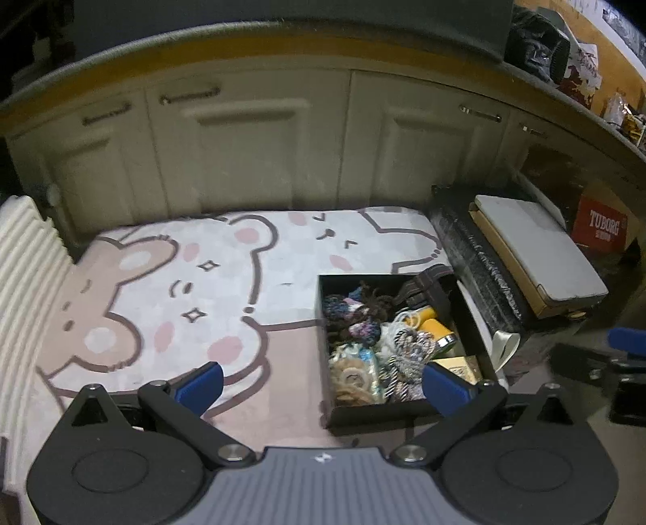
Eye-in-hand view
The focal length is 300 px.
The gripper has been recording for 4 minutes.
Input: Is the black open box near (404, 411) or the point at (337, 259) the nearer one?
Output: black open box near (404, 411)
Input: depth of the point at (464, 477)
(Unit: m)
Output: 0.049
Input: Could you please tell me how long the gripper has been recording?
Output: The gripper has been recording for 4 minutes.
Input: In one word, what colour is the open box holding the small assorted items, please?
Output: Black
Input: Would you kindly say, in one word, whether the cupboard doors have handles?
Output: Yes
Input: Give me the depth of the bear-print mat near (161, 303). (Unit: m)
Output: 0.412
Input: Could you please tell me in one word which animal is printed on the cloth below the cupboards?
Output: Bear
